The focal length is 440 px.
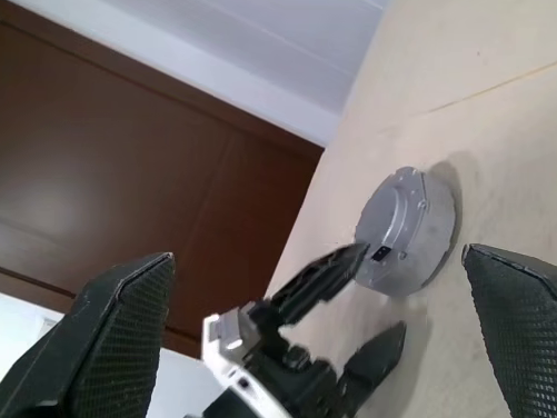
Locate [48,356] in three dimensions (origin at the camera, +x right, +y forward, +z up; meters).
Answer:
(-0.033, 0.061, -0.021)

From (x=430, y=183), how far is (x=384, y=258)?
0.181ft

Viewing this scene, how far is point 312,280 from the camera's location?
10.18 inches

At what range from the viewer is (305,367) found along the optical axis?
23.9 cm

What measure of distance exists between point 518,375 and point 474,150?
9.41 inches

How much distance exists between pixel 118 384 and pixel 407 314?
0.826 feet

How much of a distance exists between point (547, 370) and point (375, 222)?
22.0cm

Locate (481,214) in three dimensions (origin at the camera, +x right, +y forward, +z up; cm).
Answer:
(12.1, 25.9, -0.3)

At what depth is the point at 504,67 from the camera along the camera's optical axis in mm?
289

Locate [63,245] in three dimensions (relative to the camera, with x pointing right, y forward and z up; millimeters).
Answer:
(-507, 1031, -86)

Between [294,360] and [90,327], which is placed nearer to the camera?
[90,327]

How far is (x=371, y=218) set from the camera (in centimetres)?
29.4

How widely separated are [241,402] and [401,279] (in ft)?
0.409

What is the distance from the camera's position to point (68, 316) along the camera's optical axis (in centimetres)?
6.8

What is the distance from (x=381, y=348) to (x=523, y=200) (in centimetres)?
12.0

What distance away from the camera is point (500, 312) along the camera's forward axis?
0.085 metres

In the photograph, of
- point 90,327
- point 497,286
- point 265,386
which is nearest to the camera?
point 90,327

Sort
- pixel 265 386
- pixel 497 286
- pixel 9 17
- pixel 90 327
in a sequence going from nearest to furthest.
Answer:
pixel 90 327
pixel 497 286
pixel 265 386
pixel 9 17

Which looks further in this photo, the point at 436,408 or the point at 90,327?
the point at 436,408

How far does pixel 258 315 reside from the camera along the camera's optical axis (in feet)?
0.864

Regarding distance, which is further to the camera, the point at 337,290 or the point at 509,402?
the point at 337,290

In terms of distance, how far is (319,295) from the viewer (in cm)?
25.8

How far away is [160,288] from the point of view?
9.1 centimetres
